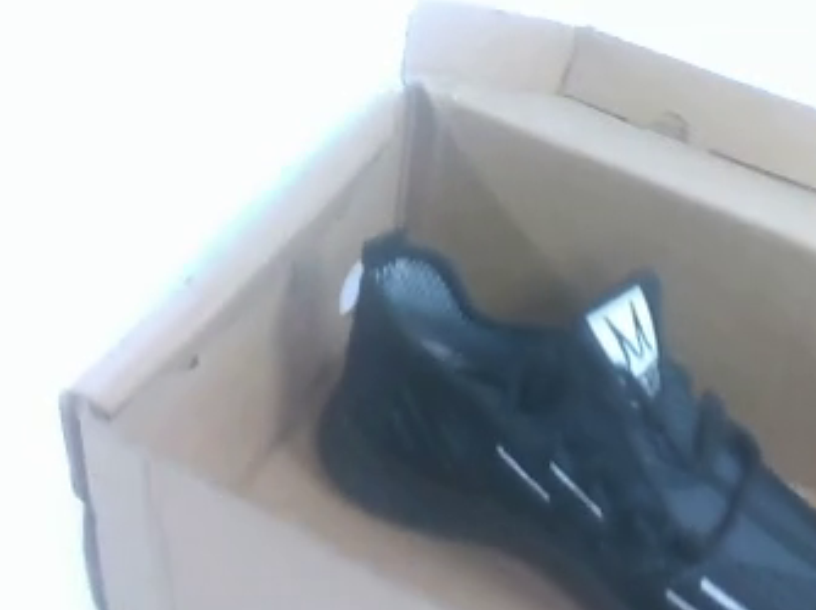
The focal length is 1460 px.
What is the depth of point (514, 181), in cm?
60.7
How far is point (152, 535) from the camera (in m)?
0.496
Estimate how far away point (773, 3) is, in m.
0.809
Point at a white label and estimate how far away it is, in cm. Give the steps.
Position in the image: (624, 323)
Opposite edges: (613, 300), (650, 393)
Size in the image = √((650 − 613)² + (393 − 300)²) = 100 px
Physical size ≈ 3.5 cm
Depth = focal length × physical size ÷ size in the image = 1460 × 3.5 ÷ 100 = 51.1 cm
